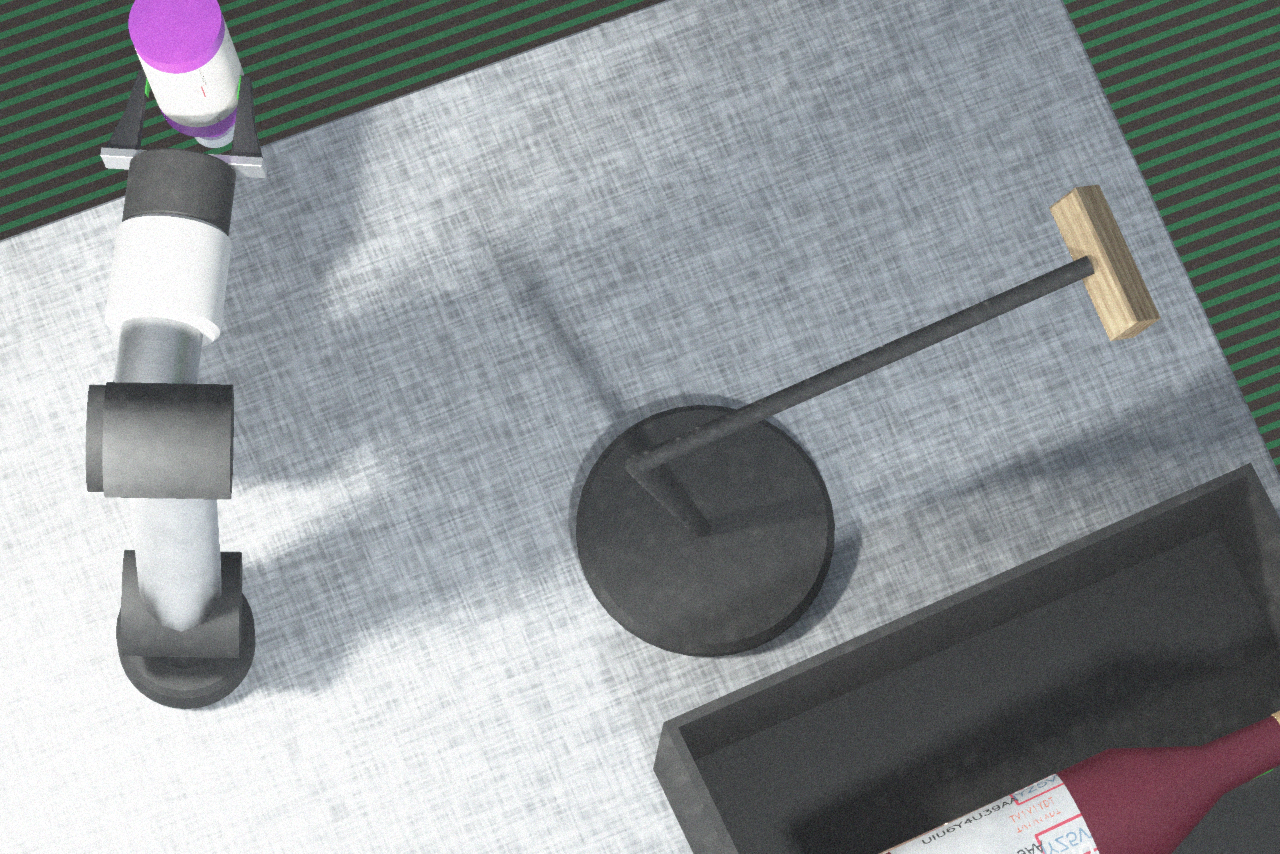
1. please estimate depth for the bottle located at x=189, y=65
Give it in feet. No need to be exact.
Approx. 11 ft.
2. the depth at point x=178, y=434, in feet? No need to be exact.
Approx. 10 ft.
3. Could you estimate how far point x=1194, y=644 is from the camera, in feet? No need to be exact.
Approx. 11 ft.
